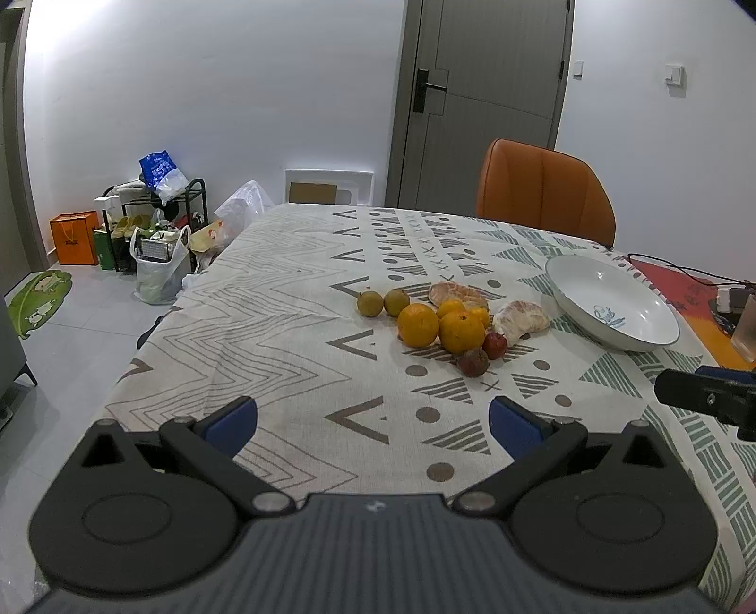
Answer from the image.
For my lab report, what is the width of the big orange seen at 416,322 (cm)?
Answer:
3.6cm
Looking at this photo, what's the depth of the white bowl (cm)?
Answer:
41.4cm
